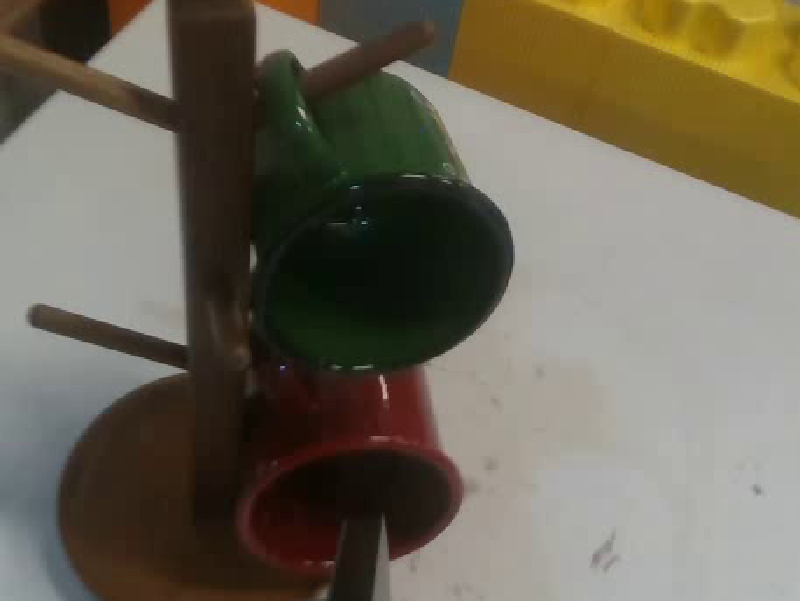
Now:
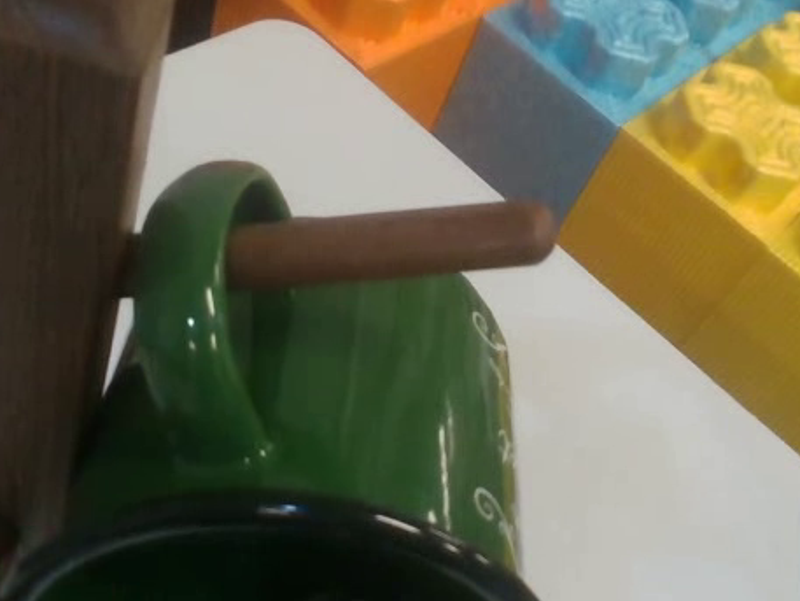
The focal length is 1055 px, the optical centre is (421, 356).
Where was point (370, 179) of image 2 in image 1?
hidden
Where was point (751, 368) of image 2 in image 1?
[636, 133]
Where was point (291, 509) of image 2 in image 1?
[370, 186]
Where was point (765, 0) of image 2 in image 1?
out of view
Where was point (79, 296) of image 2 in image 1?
[242, 130]
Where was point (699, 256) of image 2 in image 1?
[565, 58]
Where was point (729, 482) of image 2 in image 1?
[625, 201]
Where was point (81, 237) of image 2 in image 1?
[239, 99]
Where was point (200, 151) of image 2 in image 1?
hidden
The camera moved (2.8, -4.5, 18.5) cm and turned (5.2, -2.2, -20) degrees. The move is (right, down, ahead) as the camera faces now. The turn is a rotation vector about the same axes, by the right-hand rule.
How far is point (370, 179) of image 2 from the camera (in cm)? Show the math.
Same point in image 1: hidden, so can't triangulate
Depth by eye ≈ 56.6 cm
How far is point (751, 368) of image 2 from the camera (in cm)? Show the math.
Same point in image 1: (636, 133)
Lens distortion: small
Corrected for the turn = (636, 133) rotated by (-5.2, 2.2, 20) degrees = (722, 321)
Disparity in y = 321 - 368 = -47 px
Pixels from centre = 321 - 356 = -35 px
Depth = (focal length × move down - pixels from centre × move ahead) / disparity = (1055 × (-4.5) - (-35) × 18.5) / (-47) = (-4747.5 - (-647.5)) / (-47) = -4100 / (-47) = 87.2 cm
